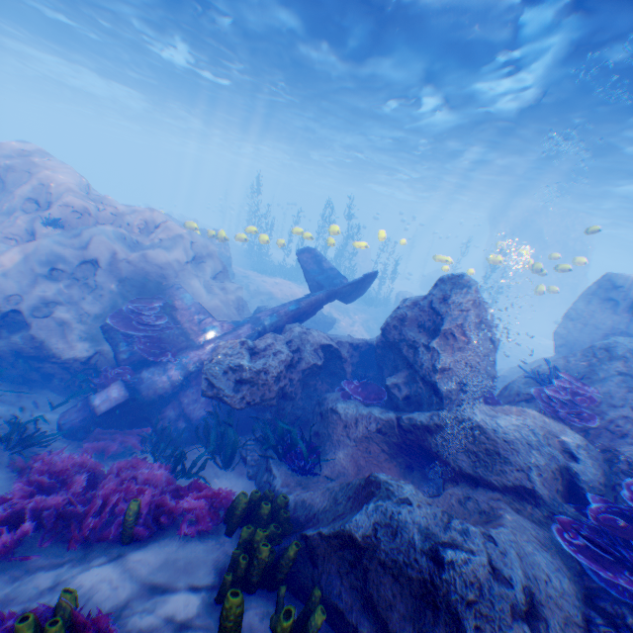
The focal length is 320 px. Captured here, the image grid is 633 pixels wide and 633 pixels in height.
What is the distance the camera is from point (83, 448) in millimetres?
7148

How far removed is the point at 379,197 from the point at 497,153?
136 feet

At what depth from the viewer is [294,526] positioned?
452 centimetres

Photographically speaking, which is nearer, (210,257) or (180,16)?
(210,257)

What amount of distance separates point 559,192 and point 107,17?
33.5 meters

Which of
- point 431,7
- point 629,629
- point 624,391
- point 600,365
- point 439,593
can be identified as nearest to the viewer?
point 439,593

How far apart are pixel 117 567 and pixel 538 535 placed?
17.1 ft

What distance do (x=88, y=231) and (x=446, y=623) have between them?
40.1ft

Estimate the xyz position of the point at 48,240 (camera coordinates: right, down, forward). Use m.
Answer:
(-7.96, -2.25, 9.41)

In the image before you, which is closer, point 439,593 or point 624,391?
point 439,593

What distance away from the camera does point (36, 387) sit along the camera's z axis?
9531mm

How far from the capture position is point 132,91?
2955 cm

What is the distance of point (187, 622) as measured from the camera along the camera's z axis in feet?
10.4

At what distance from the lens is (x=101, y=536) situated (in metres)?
4.26

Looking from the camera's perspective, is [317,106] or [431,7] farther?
[317,106]

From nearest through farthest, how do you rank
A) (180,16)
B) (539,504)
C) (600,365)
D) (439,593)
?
(439,593) → (539,504) → (600,365) → (180,16)

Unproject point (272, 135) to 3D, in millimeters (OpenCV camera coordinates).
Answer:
(-4528, -18673, 32562)

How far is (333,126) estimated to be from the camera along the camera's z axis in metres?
24.5

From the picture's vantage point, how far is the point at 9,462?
549 centimetres

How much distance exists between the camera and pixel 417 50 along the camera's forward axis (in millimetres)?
12469

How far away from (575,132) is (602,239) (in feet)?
132

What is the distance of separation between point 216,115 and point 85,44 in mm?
11254

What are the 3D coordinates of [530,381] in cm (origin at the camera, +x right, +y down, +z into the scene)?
(504, 152, 745)
